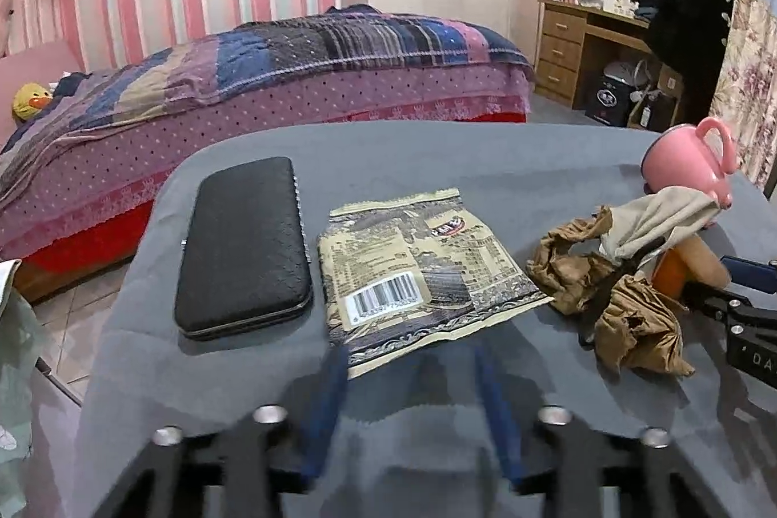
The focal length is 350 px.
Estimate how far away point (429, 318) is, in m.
0.15
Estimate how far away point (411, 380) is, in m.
0.15
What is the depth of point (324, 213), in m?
0.23
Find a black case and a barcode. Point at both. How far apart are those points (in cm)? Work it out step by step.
Black case: pixel (244, 273), depth ≈ 17.7 cm
Barcode: pixel (393, 294), depth ≈ 16.4 cm
Offset in the image plane ≈ 8.2 cm
Depth offset = 17.7 − 16.4 = 1.3 cm
Total distance = √(offset in the image plane² + depth offset²) = √(8.2² + 1.3²) = 8.3 cm
